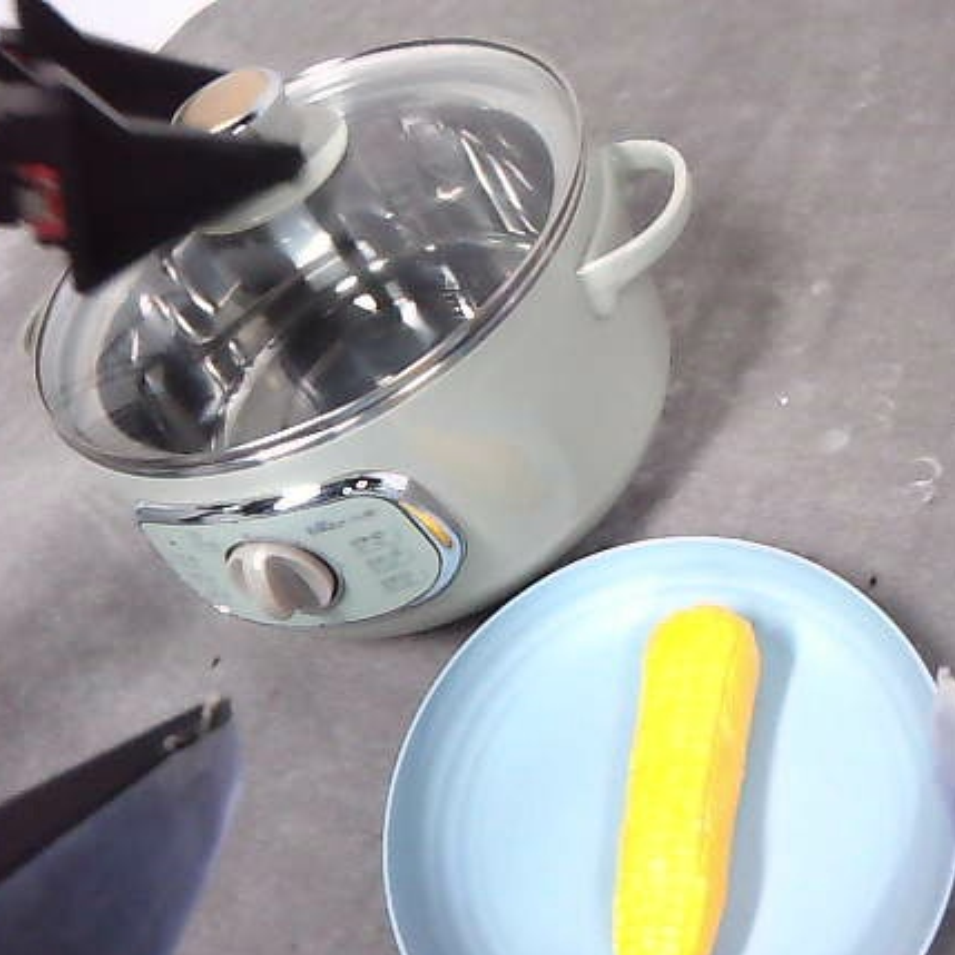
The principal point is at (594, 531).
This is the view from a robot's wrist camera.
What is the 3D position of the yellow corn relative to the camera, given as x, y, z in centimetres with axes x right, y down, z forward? (3.7, 4.3, 34.6)
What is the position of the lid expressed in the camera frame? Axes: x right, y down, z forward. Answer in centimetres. (-13.7, -11.4, 49.8)
